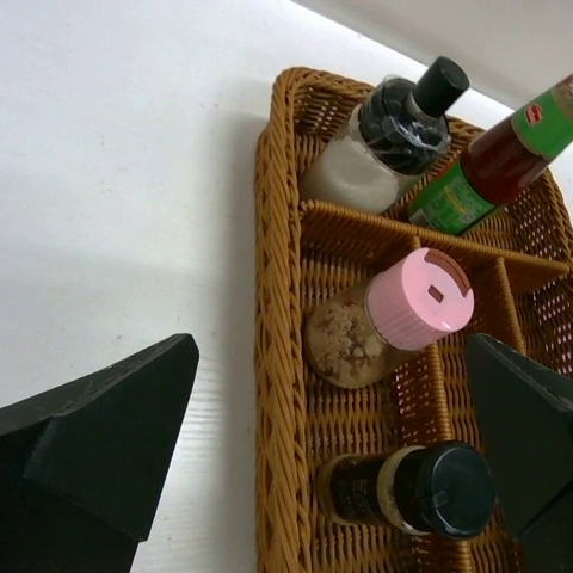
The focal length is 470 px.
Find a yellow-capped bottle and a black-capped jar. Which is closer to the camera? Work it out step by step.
Yellow-capped bottle: pixel (504, 160), depth ≈ 31.3 cm
Black-capped jar: pixel (419, 490), depth ≈ 19.6 cm
Compare the depths: 19.6 < 31.3
Closer: black-capped jar
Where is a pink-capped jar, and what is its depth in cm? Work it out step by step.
Location: (369, 328)
Edge pixels: (366, 281), (409, 357)
Span in the image = √((409 − 366)² + (357 − 281)²) = 87 px
Physical span ≈ 4.8 cm
Depth = focal length × physical span ÷ span in the image = 470 × 4.8 ÷ 87 = 25.9 cm
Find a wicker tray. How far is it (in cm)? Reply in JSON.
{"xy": [319, 247], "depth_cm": 33.8}
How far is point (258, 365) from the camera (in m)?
0.290
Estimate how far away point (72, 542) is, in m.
0.084
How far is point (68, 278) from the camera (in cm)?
26.5
